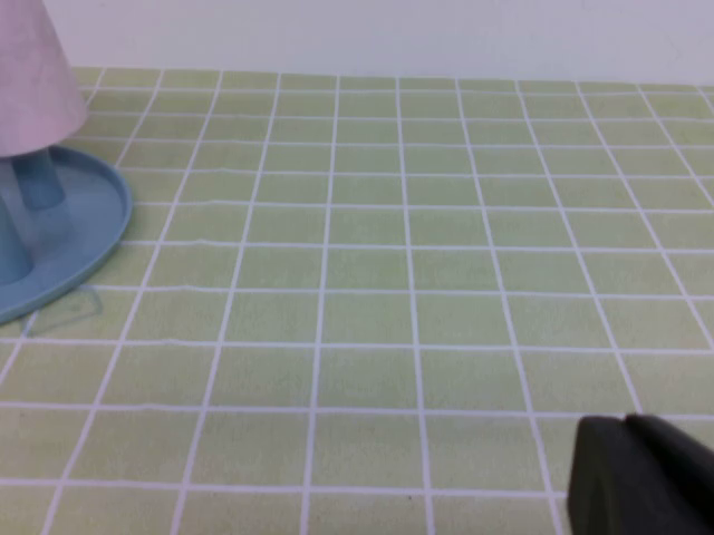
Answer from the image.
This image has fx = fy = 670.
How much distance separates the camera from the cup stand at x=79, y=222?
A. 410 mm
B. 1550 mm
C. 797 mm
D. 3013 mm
A. 410 mm

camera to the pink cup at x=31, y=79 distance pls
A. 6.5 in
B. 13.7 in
B. 13.7 in

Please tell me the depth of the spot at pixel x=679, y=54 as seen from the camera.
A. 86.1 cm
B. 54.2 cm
B. 54.2 cm

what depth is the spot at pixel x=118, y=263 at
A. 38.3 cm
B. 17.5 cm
A. 38.3 cm

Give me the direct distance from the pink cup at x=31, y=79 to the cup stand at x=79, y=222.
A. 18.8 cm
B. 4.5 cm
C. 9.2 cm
C. 9.2 cm

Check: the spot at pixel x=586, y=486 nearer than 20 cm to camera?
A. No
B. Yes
B. Yes

